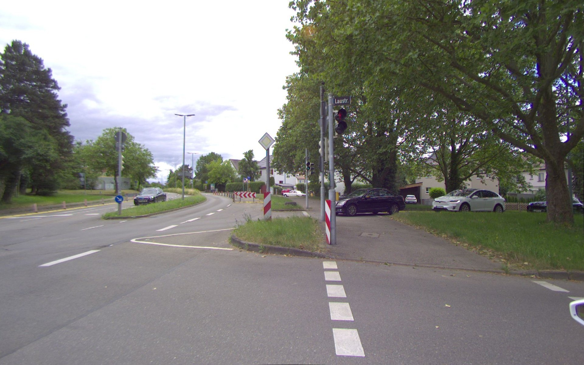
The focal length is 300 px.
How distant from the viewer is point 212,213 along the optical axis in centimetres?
1613

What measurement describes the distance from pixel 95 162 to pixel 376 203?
2300 inches

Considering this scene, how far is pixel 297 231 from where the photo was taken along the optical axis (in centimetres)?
720

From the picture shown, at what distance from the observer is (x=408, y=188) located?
59.0 meters

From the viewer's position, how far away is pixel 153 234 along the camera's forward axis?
9293 millimetres

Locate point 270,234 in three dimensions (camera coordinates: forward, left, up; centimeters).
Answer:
(717, 56, -114)

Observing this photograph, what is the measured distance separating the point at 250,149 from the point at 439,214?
217ft

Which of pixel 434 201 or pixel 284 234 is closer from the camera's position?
pixel 284 234

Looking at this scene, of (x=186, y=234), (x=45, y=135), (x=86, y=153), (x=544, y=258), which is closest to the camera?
(x=544, y=258)

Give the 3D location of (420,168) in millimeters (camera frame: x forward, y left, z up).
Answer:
(43044, -18173, 2294)

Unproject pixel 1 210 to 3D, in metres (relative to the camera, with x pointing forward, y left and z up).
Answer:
(22.89, 22.34, -1.92)

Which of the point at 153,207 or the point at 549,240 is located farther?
the point at 153,207

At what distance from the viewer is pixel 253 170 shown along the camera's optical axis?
74.9 metres

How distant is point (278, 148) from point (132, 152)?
45.8 meters

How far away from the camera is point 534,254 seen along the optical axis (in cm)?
575

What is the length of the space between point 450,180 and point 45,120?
40.3 m

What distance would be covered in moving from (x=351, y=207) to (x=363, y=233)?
6.94 m

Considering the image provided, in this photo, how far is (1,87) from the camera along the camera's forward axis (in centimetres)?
2746

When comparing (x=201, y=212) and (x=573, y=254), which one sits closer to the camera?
(x=573, y=254)

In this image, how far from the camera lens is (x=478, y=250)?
6.61m

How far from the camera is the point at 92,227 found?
1117cm

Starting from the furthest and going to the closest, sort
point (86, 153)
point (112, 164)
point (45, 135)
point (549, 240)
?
point (112, 164)
point (86, 153)
point (45, 135)
point (549, 240)

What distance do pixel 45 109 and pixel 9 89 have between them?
2.87 meters
